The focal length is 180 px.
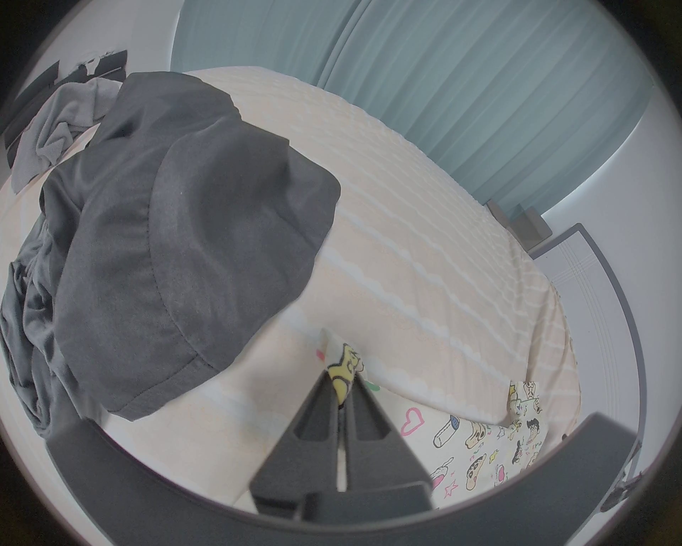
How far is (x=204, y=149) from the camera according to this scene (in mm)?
77

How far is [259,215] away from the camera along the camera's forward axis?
0.407ft

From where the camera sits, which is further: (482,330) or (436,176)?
(436,176)

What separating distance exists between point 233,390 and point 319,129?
18.60 inches

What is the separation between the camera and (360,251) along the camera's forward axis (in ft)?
0.702

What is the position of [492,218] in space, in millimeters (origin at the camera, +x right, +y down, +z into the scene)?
(772, -279, 749)

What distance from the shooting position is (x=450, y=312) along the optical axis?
0.237 meters

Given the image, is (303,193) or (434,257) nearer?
(303,193)

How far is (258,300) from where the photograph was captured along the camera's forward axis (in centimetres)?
10.9

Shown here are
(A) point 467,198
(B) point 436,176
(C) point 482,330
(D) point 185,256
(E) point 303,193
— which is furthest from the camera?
(A) point 467,198

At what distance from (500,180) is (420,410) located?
1.456 metres

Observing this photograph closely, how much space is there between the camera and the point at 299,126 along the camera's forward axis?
12.73 inches

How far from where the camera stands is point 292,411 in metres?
0.110

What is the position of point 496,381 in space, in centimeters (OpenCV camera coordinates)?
(25.6, 17.8, 21.7)

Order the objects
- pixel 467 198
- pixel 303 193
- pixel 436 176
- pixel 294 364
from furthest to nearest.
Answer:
pixel 467 198 → pixel 436 176 → pixel 303 193 → pixel 294 364

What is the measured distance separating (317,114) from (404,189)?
1.036ft

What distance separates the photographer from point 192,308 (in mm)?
79

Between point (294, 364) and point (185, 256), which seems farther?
point (294, 364)

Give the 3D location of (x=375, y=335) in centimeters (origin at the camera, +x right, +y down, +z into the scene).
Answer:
(3.4, 5.9, 16.9)

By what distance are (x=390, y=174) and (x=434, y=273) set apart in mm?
255

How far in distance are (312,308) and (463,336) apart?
22.3cm

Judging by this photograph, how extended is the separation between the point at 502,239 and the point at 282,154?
0.903 meters

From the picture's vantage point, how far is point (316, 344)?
0.464 feet
